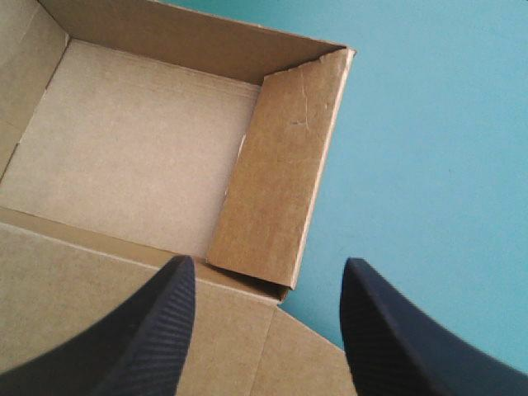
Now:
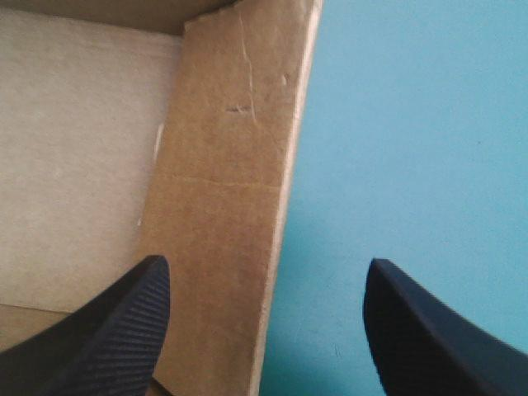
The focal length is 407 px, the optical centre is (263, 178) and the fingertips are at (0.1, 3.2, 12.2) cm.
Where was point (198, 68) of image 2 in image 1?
[272, 101]
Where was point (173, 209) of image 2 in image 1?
[251, 181]
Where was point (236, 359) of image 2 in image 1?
[289, 246]
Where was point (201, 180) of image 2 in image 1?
[271, 162]
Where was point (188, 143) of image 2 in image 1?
[263, 143]
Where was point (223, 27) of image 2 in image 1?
[290, 79]
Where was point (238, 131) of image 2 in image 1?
[296, 134]
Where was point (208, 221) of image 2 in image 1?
[275, 182]
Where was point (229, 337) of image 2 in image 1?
[286, 236]
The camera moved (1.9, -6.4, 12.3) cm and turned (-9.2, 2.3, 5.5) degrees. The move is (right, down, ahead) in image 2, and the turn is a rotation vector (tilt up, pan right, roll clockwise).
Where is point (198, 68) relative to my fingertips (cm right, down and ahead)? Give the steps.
Match in image 1: (272, 101)
Lens distortion: small
Corrected for the turn = (272, 101) rotated by (9.2, -2.3, -5.5) degrees = (245, 31)
Disparity in x = 245 - 198 = 47 px
Pixels from centre = 245 - 263 = -18 px
Depth = (focal length * move right - pixels from centre * move ahead) / disparity = (407 * 1.9 - (-18) * 12.3) / 47 = (773.3 - (-221.4)) / 47 = 994.7 / 47 = 21.2 cm
Right of the camera = (x - centre x) * depth / focal length = (198 - 263) * 21.2 / 407 = -3.4 cm
Down from the camera = (y - centre y) * depth / focal length = (68 - 178) * 21.2 / 407 = -5.7 cm
Offset = (right, down, depth) - fingertips = (-3.4, -5.7, 21.2) - (0.1, 3.2, 12.2) = (-3.5, -8.9, 9.0) cm
Between the fingers? no
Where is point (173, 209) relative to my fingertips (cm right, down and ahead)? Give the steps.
Match in image 1: (251, 181)
Lens distortion: small
Corrected for the turn = (251, 181) rotated by (9.2, -2.3, -5.5) degrees = (232, 117)
Disparity in y = 117 - 209 = -92 px
Pixels from centre = 117 - 178 = -61 px
Depth = (focal length * move down - pixels from centre * move ahead) / disparity = (407 * (-6.4) - (-61) * 12.3) / (-92) = (-2604.8 - (-750.3)) / (-92) = -1854.5 / (-92) = 20.2 cm
Right of the camera = (x - centre x) * depth / focal length = (173 - 263) * 20.2 / 407 = -4.5 cm
Down from the camera = (y - centre y) * depth / focal length = (209 - 178) * 20.2 / 407 = 1.5 cm
Offset = (right, down, depth) - fingertips = (-4.5, 1.5, 20.2) - (0.1, 3.2, 12.2) = (-4.6, -1.7, 8.0) cm
Between the fingers? no
